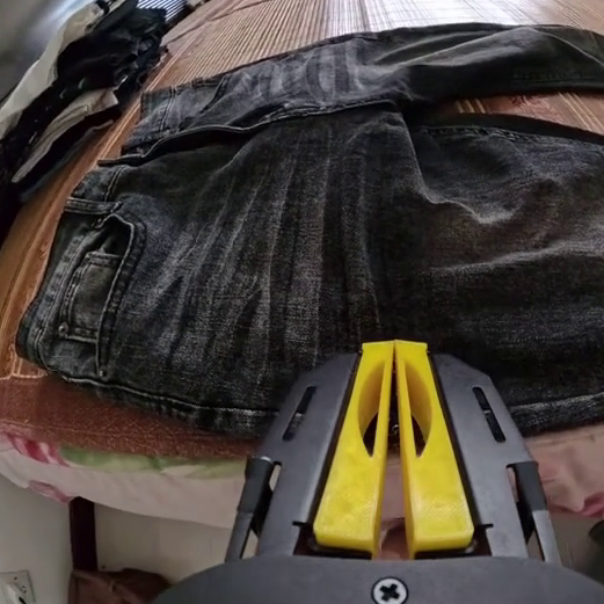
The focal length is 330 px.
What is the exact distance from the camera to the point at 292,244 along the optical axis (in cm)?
23.2

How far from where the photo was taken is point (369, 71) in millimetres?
340

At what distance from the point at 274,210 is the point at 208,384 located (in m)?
0.134

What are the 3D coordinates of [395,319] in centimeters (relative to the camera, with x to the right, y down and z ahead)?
(5.6, 1.0, 19.0)

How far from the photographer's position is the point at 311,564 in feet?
0.153

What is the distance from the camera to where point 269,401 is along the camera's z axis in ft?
0.638

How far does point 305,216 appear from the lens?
23.8 centimetres

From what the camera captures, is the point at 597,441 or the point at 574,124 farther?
the point at 574,124

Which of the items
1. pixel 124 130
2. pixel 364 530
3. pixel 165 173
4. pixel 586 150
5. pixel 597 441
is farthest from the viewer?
pixel 124 130

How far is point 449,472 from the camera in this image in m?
0.064

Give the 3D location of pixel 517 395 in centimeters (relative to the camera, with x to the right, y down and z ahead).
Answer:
(11.8, 5.1, 14.9)

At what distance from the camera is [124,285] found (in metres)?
0.245

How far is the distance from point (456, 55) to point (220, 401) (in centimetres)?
43.3

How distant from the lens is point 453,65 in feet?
0.904

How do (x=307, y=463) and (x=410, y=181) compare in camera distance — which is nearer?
(x=307, y=463)

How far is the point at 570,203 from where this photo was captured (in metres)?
0.184

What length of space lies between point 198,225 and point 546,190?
278mm

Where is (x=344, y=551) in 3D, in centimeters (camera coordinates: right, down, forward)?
(0.6, 5.2, 5.6)

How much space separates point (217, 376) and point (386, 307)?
0.116 metres

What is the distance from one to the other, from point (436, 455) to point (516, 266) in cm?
15.8

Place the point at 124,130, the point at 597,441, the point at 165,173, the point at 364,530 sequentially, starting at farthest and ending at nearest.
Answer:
the point at 124,130, the point at 165,173, the point at 597,441, the point at 364,530

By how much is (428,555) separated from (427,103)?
1.163 feet

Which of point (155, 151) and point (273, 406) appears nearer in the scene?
point (273, 406)
